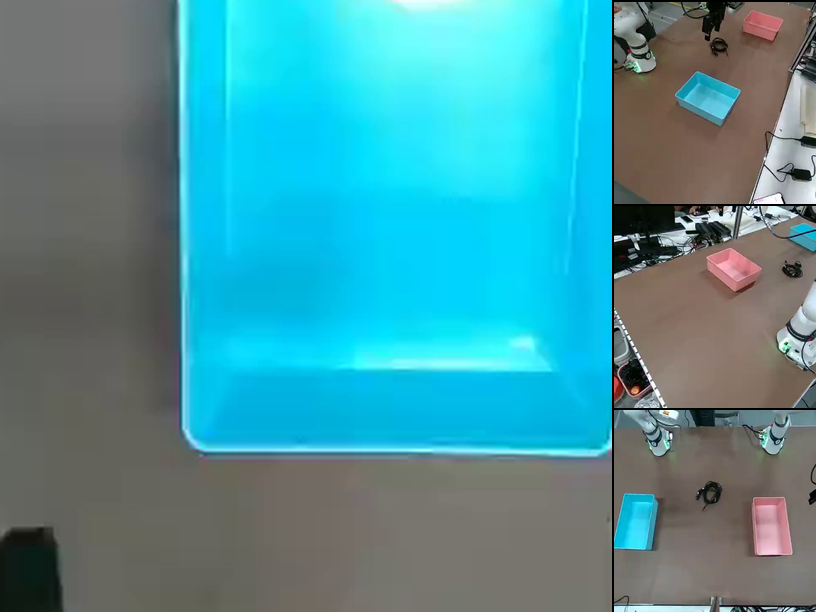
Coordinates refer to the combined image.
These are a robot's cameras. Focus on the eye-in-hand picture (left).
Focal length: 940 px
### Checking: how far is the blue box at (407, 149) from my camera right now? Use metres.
0.571 m

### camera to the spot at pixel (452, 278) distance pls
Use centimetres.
59.5 cm

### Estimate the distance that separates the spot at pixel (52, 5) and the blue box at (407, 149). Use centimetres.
22.8 cm

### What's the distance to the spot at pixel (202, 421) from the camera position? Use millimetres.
542 mm

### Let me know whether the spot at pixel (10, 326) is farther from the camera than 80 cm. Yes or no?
No

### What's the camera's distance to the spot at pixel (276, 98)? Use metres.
0.566 m

